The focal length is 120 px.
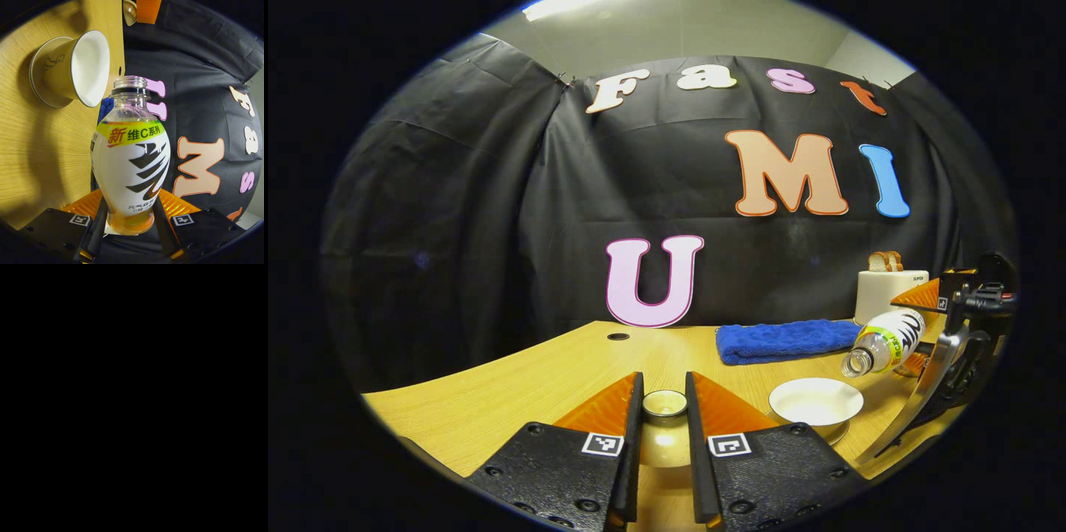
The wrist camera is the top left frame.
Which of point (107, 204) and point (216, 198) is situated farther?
point (216, 198)

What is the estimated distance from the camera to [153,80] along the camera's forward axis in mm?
783

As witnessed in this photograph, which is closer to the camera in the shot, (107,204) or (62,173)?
(107,204)

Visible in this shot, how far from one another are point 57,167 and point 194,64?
1.14 metres

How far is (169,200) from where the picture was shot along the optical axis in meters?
0.09

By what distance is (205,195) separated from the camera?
47.3 cm

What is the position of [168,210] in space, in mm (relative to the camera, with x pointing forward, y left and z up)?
(79, -32, -78)

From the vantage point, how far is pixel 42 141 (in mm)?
116

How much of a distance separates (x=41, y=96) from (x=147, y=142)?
0.11 m

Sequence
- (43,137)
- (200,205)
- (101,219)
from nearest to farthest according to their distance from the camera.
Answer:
1. (101,219)
2. (43,137)
3. (200,205)

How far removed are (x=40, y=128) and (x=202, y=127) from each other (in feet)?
2.52

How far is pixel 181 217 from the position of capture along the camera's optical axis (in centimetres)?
6.0

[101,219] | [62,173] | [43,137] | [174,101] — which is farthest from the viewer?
[174,101]

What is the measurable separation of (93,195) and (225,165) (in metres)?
0.78

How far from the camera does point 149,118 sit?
0.08 metres

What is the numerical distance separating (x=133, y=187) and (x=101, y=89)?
11.9 centimetres

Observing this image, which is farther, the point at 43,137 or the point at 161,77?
the point at 161,77

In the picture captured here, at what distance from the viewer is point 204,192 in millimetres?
482

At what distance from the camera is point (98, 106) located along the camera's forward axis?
1.053 feet

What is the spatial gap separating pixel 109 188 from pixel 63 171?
14.1 centimetres

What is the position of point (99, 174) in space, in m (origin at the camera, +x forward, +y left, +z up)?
(0.075, 0.022, -0.034)

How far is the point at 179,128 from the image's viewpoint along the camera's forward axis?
2.113 feet

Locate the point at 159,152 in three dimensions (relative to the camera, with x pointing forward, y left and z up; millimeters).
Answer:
(72, -18, -15)
